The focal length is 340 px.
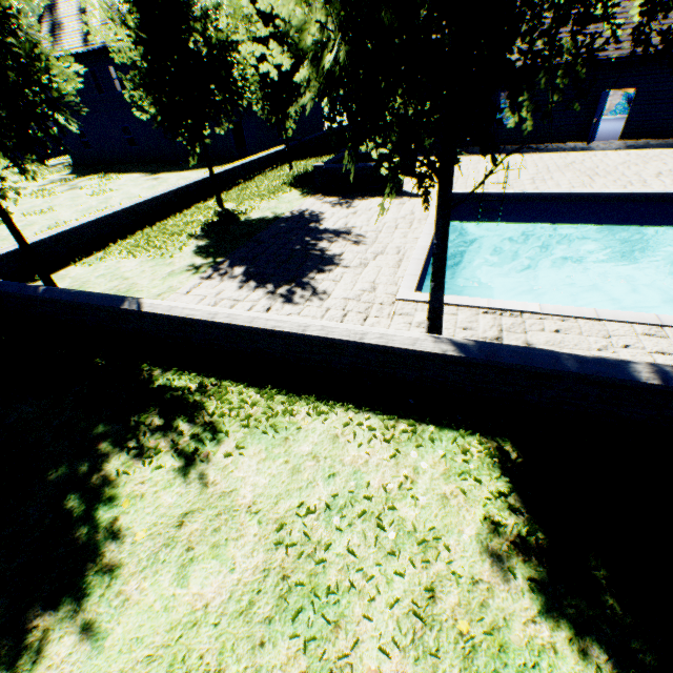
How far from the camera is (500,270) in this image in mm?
12312

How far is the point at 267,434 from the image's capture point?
427 centimetres

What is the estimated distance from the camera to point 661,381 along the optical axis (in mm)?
3410

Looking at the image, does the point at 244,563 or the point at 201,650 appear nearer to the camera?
the point at 201,650

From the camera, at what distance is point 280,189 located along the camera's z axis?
48.9 feet

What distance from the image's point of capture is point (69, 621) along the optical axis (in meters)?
2.87

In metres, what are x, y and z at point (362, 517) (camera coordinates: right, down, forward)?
(0.26, 1.81, 3.35)

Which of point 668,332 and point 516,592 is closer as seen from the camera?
point 516,592

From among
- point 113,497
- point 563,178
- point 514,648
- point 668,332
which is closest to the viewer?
point 514,648

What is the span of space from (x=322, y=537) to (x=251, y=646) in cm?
94

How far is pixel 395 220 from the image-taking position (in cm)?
1042

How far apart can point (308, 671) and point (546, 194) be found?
44.2 ft

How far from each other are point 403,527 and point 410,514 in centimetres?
15

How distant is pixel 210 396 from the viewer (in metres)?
4.91

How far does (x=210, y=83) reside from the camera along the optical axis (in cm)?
1044

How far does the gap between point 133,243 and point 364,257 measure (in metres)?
7.56

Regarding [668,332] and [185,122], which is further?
[185,122]

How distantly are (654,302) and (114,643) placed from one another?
42.7 feet

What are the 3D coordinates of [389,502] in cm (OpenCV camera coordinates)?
(55, 170, 346)

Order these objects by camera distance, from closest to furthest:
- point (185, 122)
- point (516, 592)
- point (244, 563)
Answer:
point (516, 592)
point (244, 563)
point (185, 122)

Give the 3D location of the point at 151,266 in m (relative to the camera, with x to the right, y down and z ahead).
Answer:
(-5.00, -1.90, 9.12)

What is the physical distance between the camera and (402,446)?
156 inches

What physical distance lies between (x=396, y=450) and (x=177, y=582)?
8.13 feet
